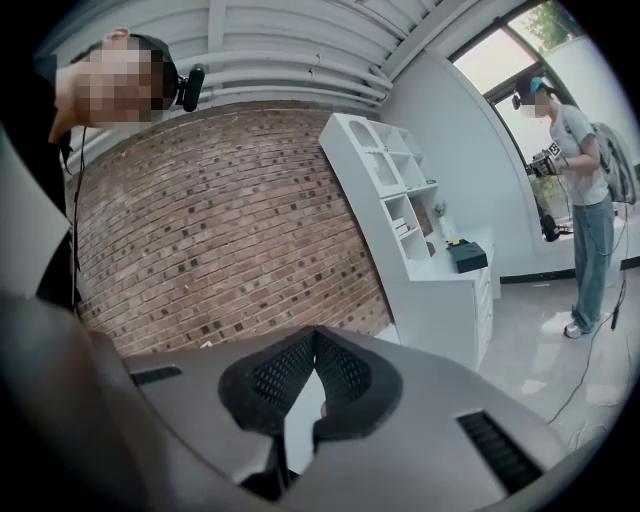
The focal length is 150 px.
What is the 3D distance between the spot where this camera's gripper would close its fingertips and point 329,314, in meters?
0.876

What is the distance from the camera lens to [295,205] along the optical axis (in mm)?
936

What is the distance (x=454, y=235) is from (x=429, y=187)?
0.578 metres

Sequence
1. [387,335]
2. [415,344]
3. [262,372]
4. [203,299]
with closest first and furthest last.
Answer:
[262,372] → [203,299] → [415,344] → [387,335]

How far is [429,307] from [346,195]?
2.917 ft

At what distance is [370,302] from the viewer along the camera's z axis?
1040 millimetres

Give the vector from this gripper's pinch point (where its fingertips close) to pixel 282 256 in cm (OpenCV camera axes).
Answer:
(-20.5, -3.1, 75.4)

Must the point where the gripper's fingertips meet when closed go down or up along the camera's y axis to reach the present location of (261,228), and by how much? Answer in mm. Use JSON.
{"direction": "up", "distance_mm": 193}

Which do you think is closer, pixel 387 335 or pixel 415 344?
pixel 415 344

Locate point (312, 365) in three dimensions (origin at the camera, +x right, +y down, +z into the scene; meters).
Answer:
(-0.005, 0.084, 0.098)

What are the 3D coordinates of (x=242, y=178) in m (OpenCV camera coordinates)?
(-0.479, -0.464, 0.832)

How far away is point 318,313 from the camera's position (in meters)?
0.887

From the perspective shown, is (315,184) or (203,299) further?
(315,184)

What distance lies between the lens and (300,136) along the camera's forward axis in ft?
3.416

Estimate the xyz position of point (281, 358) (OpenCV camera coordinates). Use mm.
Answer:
(-20, 57, 71)

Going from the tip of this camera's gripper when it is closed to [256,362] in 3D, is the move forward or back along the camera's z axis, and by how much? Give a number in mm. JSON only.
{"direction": "back", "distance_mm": 46}

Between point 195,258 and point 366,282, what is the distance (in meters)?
1.086

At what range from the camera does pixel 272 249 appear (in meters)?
0.844

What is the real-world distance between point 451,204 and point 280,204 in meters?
1.570

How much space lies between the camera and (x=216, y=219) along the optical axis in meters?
0.750

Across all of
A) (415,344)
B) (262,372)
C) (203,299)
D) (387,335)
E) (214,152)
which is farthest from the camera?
(387,335)

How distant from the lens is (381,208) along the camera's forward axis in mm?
810

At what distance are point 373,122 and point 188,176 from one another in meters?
1.409

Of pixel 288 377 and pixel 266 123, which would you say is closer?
pixel 288 377

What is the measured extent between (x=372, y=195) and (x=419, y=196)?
1011 mm

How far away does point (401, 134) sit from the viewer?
45.29 inches

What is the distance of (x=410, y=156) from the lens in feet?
3.506
